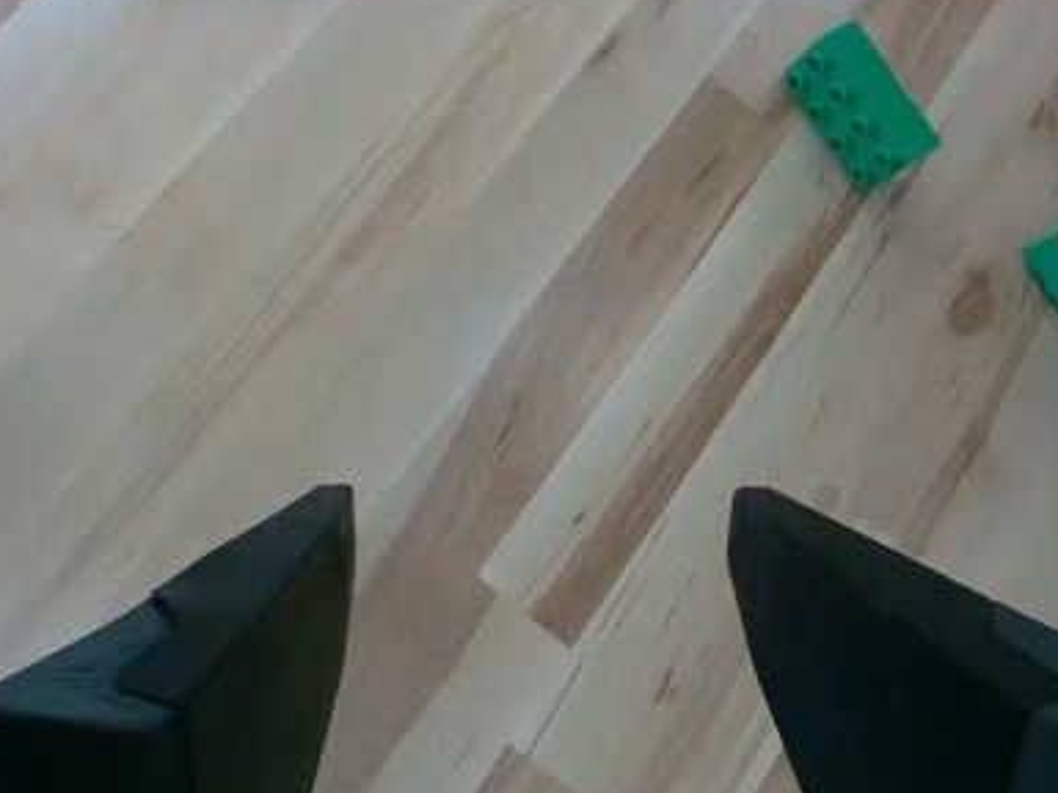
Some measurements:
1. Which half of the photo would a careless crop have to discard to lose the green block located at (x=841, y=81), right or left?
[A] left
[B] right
[B] right
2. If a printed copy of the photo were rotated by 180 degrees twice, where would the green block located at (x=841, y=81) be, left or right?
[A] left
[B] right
[B] right
